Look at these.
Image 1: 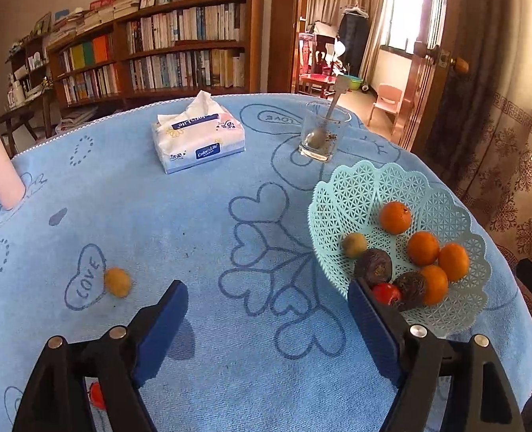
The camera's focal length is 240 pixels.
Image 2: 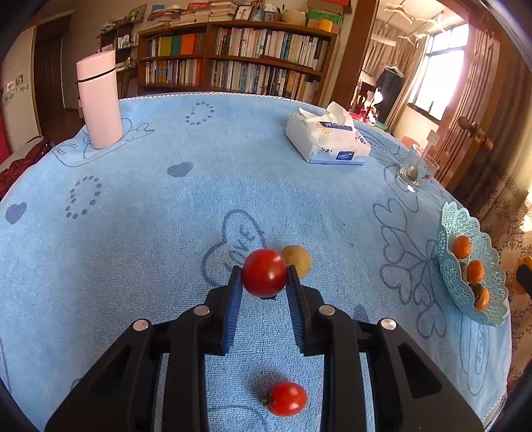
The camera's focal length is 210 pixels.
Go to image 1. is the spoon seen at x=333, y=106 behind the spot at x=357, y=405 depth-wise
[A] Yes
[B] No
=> A
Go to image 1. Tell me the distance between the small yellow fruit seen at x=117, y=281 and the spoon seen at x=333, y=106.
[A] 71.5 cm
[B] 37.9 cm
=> B
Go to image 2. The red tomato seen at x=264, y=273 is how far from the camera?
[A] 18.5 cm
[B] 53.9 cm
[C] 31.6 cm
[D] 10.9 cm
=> D
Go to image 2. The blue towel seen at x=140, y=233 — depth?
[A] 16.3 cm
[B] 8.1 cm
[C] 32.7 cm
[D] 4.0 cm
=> A
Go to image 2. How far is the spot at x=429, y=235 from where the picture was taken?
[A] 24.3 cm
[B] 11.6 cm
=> A
